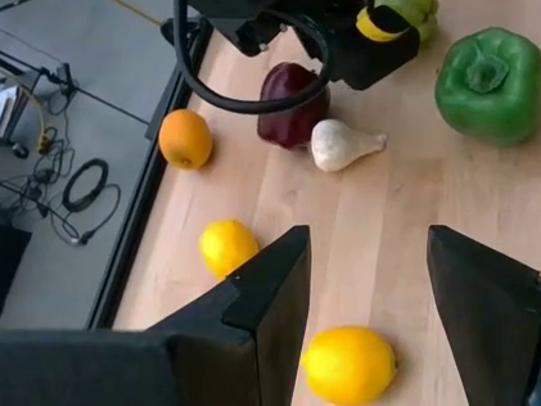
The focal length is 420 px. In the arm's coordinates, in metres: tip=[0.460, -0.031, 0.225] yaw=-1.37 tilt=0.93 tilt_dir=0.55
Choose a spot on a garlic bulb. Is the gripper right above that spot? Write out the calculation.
Garlic bulb: pixel (342, 144)
Going straight down, the gripper lands at: (484, 350)
Error right in the image ≈ -0.088 m
Error up in the image ≈ 0.173 m
Image right, in the arm's axes = (cos(yaw), sin(yaw)) = (cos(-1.37), sin(-1.37)) = (0.199, -0.980)
Image up, in the arm's axes = (-sin(yaw), cos(yaw)) = (0.980, 0.199)
Move = error right × image right + error up × image up = -0.088 × (0.199, -0.980) + 0.173 × (0.980, 0.199) = (0.152, 0.121) m
Goal = tip + move = (0.460, -0.031) + (0.152, 0.121) = (0.612, 0.090) m
Length of the move = √(0.152² + 0.121²) = 0.194 m
Lined up (within 0.02 m)? 0.194 ≥ 0.02, so no
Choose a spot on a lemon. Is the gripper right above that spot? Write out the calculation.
Lemon: pixel (228, 243)
Going straight down, the gripper lands at: (484, 350)
Error right in the image ≈ -0.202 m
Error up in the image ≈ 0.097 m
Image right, in the arm's axes = (cos(yaw), sin(yaw)) = (cos(-1.37), sin(-1.37)) = (0.199, -0.980)
Image up, in the arm's axes = (-sin(yaw), cos(yaw)) = (0.980, 0.199)
Move = error right × image right + error up × image up = -0.202 × (0.199, -0.980) + 0.097 × (0.980, 0.199) = (0.055, 0.217) m
Goal = tip + move = (0.460, -0.031) + (0.055, 0.217) = (0.515, 0.186) m
Length of the move = √(0.055² + 0.217²) = 0.224 m
Lined up (within 0.02 m)? 0.224 ≥ 0.02, so no
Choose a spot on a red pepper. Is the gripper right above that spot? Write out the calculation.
Red pepper: pixel (284, 127)
Going straight down, the gripper lands at: (484, 350)
Error right in the image ≈ -0.144 m
Error up in the image ≈ 0.203 m
Image right, in the arm's axes = (cos(yaw), sin(yaw)) = (cos(-1.37), sin(-1.37)) = (0.199, -0.980)
Image up, in the arm's axes = (-sin(yaw), cos(yaw)) = (0.980, 0.199)
Move = error right × image right + error up × image up = -0.144 × (0.199, -0.980) + 0.203 × (0.980, 0.199) = (0.170, 0.182) m
Goal = tip + move = (0.460, -0.031) + (0.170, 0.182) = (0.630, 0.151) m
Length of the move = √(0.170² + 0.182²) = 0.249 m
Lined up (within 0.02 m)? 0.249 ≥ 0.02, so no
